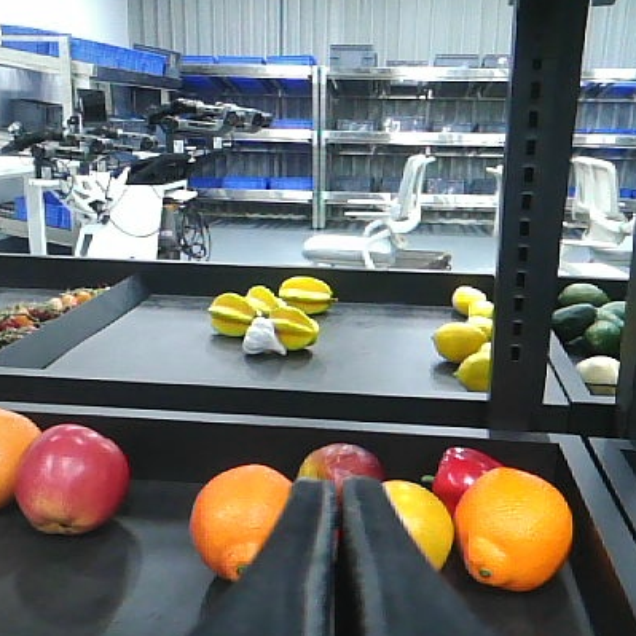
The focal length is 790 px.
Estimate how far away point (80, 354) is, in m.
1.211
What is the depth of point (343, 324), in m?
1.416
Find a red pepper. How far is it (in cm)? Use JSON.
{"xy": [461, 464], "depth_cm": 71.0}
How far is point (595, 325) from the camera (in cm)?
124.4
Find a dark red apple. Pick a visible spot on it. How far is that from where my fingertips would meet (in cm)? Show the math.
Where the fingertips would meet: at (336, 535), depth ≈ 12.0 cm
Dark red apple: at (72, 472), depth ≈ 67.5 cm
Ahead = object depth − fingertip depth = 67.5 − 12.0 = 55.5 cm
Right of the fingertips ≈ -22.4 cm
Down from the fingertips ≈ 8.4 cm
Total distance = √(ahead² + right² + down²) = √(55.5² + (-22.4)² + 8.4²) = 60.4 cm
